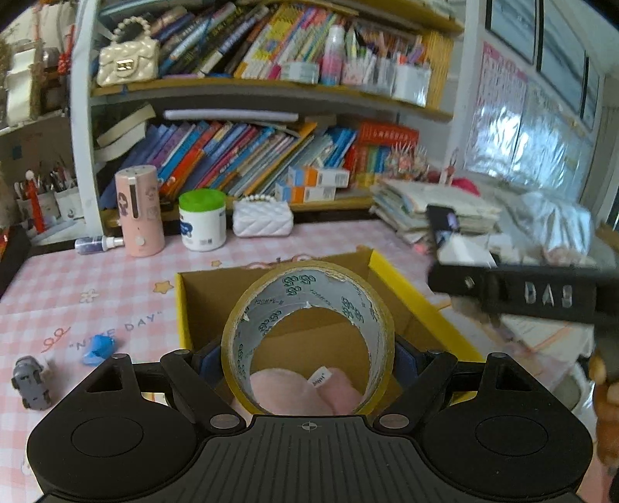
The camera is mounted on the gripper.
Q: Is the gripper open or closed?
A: partly open, around something
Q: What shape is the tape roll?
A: a round ring
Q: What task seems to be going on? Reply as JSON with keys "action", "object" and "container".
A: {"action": "moving into or out of", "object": "tape roll", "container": "yellow box"}
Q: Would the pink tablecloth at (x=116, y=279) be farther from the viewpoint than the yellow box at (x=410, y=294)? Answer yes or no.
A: Yes.
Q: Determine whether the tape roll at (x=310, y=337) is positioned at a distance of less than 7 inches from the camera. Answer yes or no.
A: No.
